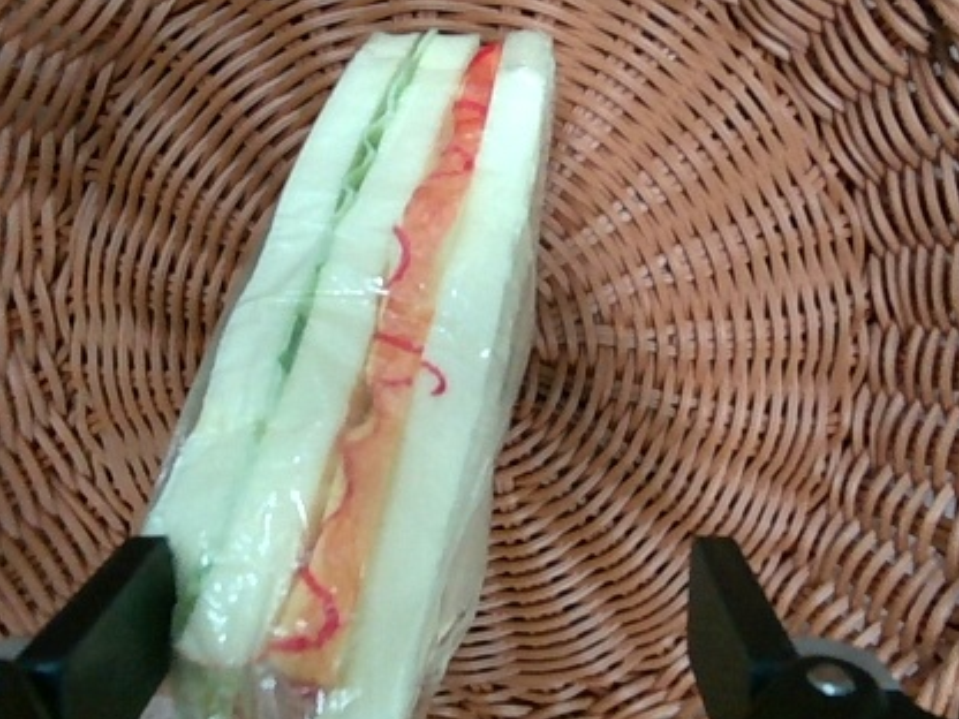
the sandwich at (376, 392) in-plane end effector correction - 1 centimeter to the left, 3 centimeters up
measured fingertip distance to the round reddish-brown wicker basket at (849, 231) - 13 centimeters
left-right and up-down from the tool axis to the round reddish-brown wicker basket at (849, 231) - 10 centimeters right and 5 centimeters up
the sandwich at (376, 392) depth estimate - 15 centimeters
